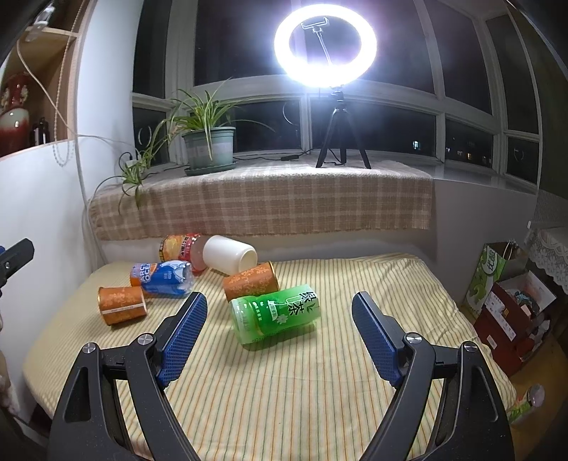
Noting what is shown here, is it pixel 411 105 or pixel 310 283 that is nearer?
pixel 310 283

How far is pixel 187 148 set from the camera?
0.507 metres

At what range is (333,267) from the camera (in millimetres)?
440

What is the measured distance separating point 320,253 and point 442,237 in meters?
0.353

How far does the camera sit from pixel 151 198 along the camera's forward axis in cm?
44.7

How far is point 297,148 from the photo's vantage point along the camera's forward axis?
112.4 centimetres

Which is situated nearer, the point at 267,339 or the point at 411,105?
the point at 267,339

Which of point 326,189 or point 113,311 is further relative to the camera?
point 326,189

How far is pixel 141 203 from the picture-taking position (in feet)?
1.479

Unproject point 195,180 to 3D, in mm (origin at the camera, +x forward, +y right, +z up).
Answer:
(438, -183, 119)

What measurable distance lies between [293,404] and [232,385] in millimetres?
76

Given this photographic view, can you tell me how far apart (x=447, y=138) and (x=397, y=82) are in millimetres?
489

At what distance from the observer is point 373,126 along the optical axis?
104.9 centimetres

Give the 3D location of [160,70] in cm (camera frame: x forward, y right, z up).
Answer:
(81.3, -65.9, 91.8)

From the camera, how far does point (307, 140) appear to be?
107.7cm

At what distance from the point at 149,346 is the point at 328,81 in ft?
1.839

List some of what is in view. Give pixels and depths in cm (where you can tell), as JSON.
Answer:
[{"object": "white cup", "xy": [229, 255], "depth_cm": 40.2}, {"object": "red-orange cup", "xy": [181, 248], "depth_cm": 41.4}, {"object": "green cup", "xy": [275, 314], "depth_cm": 26.6}, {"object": "blue cup", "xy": [162, 278], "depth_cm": 34.8}, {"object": "green bag", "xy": [490, 280]}]

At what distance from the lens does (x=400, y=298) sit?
0.326 m
